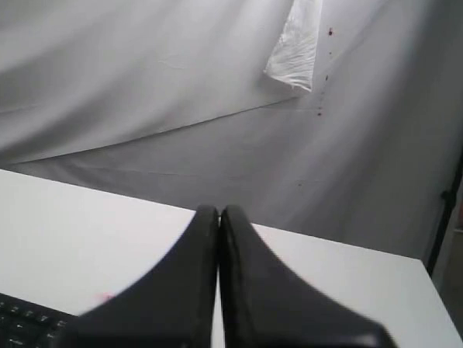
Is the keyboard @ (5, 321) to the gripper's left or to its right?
The answer is left.
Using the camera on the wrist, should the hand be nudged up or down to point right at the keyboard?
Head down to aim at the keyboard.
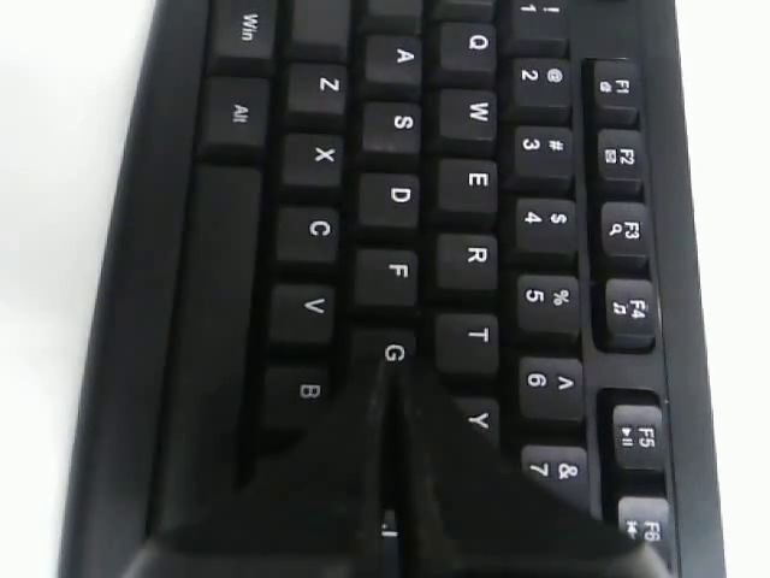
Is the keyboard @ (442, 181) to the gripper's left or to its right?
The answer is right.
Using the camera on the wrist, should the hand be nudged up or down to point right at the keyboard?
Head up to aim at the keyboard.
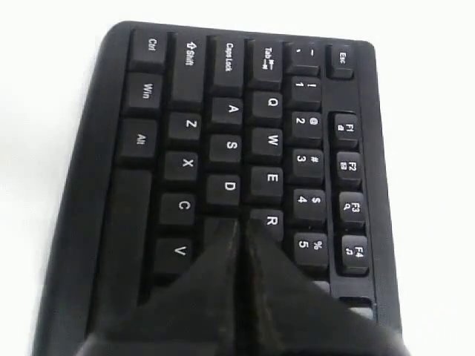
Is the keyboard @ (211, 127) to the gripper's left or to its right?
The answer is left.
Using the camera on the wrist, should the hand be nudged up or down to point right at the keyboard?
Head up to aim at the keyboard.
